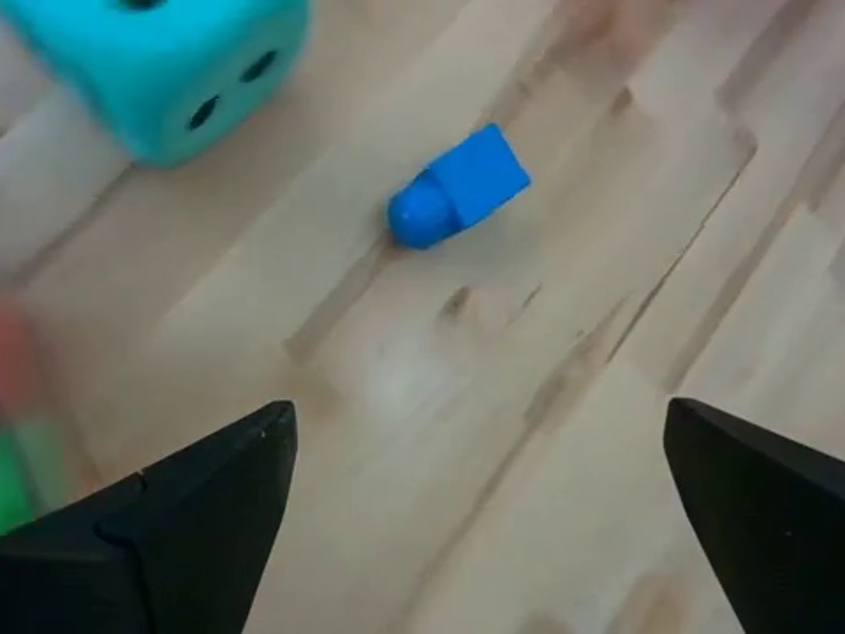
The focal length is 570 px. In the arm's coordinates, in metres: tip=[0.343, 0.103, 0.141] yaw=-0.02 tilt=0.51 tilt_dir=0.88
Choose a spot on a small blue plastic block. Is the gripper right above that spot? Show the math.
Small blue plastic block: pixel (474, 178)
Where the gripper would land: (346, 378)
Offset right in the image ≈ 0.048 m
Offset up in the image ≈ 0.086 m
Image right, in the arm's axes = (cos(yaw), sin(yaw)) = (cos(-0.02), sin(-0.02)) = (1.000, -0.020)
Image up, in the arm's axes = (-sin(yaw), cos(yaw)) = (0.020, 1.000)
Move = offset right · image right + offset up · image up = 0.048 · (1.000, -0.020) + 0.086 · (0.020, 1.000) = (0.050, 0.085) m
Goal = tip + move = (0.343, 0.103) + (0.050, 0.085) = (0.393, 0.188) m
Distance to move = √(0.050² + 0.085²) = 0.099 m
Lined up (within 0.02 m)? 0.099 ≥ 0.02, so no
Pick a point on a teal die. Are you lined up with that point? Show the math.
Teal die: pixel (173, 64)
Where the gripper would land: (346, 378)
Offset right in the image ≈ -0.065 m
Offset up in the image ≈ 0.097 m
Image right, in the arm's axes = (cos(yaw), sin(yaw)) = (cos(-0.02), sin(-0.02)) = (1.000, -0.020)
Image up, in the arm's axes = (-sin(yaw), cos(yaw)) = (0.020, 1.000)
Move = offset right · image right + offset up · image up = -0.065 · (1.000, -0.020) + 0.097 · (0.020, 1.000) = (-0.063, 0.098) m
Goal = tip + move = (0.343, 0.103) + (-0.063, 0.098) = (0.280, 0.201) m
Distance to move = √((-0.063)² + 0.098²) = 0.117 m
Lined up (within 0.02 m)? 0.117 ≥ 0.02, so no
